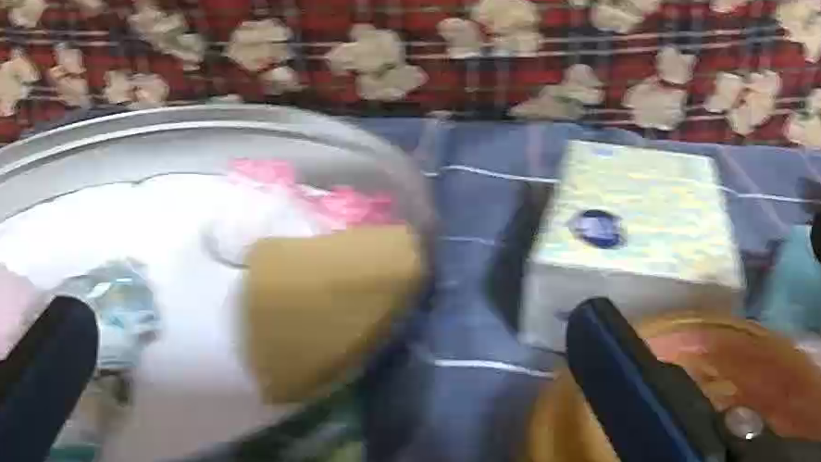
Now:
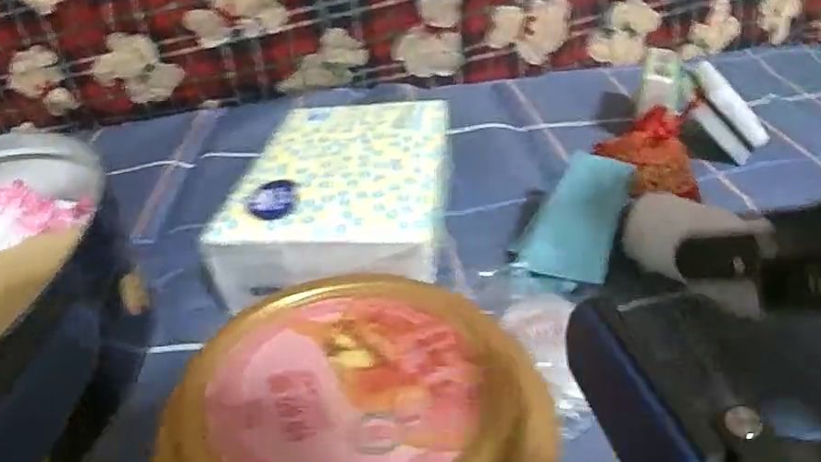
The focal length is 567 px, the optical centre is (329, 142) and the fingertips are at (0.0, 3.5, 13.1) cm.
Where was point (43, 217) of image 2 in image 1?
[337, 204]
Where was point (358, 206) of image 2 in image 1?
[683, 248]
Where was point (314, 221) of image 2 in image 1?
[647, 256]
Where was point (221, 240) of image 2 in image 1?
[554, 260]
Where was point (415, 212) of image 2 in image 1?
[730, 261]
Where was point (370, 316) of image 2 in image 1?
[729, 352]
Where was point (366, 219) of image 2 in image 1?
[693, 262]
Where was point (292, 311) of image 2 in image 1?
[663, 338]
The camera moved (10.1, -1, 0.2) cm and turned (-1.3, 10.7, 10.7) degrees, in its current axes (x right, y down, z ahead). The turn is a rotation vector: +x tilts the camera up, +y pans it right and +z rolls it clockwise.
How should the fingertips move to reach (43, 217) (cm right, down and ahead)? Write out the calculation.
In image 1: (337, 204)
Lens distortion: too large to triangulate
Depth: about 24.1 cm
Right of the camera: about -13.4 cm
Down from the camera: about 3.5 cm
Offset = (right, down, depth) - fingertips = (-13.4, 3.5, 24.1) - (0.0, 3.5, 13.1) = (-13.4, 0.0, 11.0) cm
Between the fingers? no
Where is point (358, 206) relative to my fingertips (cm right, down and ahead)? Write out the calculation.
In image 1: (683, 248)
Lens distortion: too large to triangulate
Depth: about 22.4 cm
Right of the camera = (x - centre x) * depth / focal length = (358 - 329) * 22.4 / 567 = 1.1 cm
Down from the camera = (y - centre y) * depth / focal length = (206 - 142) * 22.4 / 567 = 2.5 cm
Offset = (right, down, depth) - fingertips = (1.1, 2.5, 22.4) - (0.0, 3.5, 13.1) = (1.1, -1.0, 9.3) cm
Between the fingers? no
